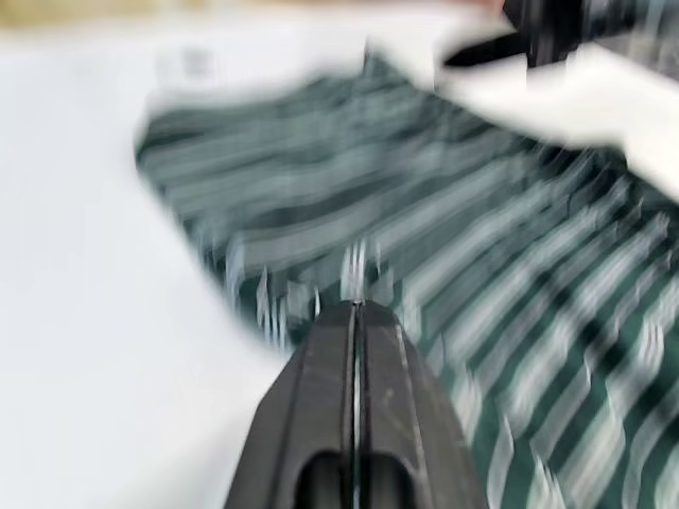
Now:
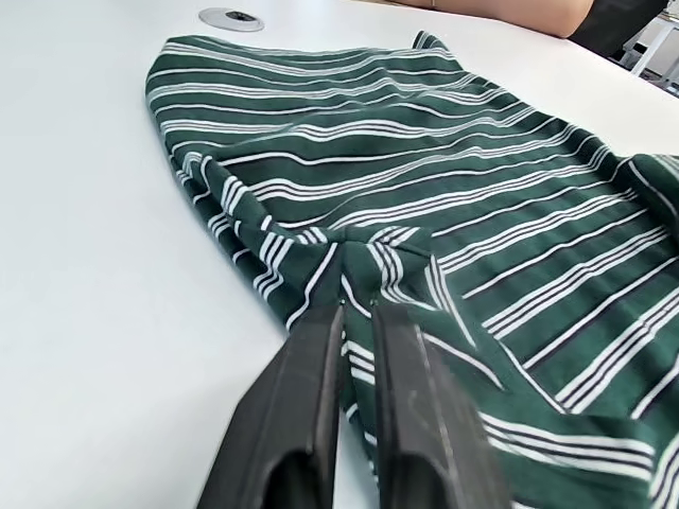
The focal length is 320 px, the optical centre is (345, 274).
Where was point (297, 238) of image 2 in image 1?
moved
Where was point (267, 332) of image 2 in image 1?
hidden
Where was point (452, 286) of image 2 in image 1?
moved
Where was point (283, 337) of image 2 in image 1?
hidden
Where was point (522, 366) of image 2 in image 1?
moved
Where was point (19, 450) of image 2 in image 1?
out of view
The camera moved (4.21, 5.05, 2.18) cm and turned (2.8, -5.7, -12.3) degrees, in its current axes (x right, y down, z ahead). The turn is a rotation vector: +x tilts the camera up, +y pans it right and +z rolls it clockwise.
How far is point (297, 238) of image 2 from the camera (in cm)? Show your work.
Match in image 1: it moved, so can't triangulate
Depth by eye ≈ 13.1 cm
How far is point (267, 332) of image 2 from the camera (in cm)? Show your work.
Match in image 1: hidden, so can't triangulate
Depth by eye ≈ 12.8 cm
